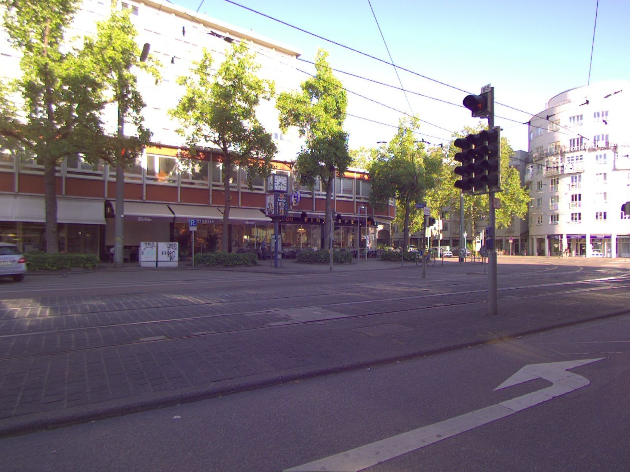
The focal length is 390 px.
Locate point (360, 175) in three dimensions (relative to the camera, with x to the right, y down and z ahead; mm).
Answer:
(4239, -5501, 36373)

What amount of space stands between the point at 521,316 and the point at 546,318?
1.28 feet

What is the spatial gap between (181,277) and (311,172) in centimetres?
1298

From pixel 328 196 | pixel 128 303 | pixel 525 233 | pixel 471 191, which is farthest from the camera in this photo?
pixel 525 233

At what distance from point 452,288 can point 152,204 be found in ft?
70.0

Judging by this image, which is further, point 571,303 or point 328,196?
point 328,196

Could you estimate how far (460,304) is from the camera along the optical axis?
8576 mm

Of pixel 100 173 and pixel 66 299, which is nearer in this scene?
pixel 66 299

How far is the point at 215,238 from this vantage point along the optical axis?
31022 millimetres

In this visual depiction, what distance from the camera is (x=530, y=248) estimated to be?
66.0 metres

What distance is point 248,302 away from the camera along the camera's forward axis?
8571 millimetres

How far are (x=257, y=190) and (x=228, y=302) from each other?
74.9 feet

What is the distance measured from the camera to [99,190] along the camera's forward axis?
24.7 m

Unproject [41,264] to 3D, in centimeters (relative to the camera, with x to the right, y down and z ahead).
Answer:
(-1284, 127, 1835)

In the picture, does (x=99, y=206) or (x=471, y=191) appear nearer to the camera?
(x=471, y=191)

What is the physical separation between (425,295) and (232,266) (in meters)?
14.6

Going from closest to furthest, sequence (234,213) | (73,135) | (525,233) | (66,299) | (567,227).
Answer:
(66,299)
(73,135)
(234,213)
(567,227)
(525,233)

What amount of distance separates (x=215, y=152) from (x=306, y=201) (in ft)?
28.1

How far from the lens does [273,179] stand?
23.1 metres

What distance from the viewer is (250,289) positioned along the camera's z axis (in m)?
11.2

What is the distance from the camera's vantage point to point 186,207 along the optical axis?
26.8 metres

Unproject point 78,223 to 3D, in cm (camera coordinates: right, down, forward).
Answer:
(-1610, -85, 2658)

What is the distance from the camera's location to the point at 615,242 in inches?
2322
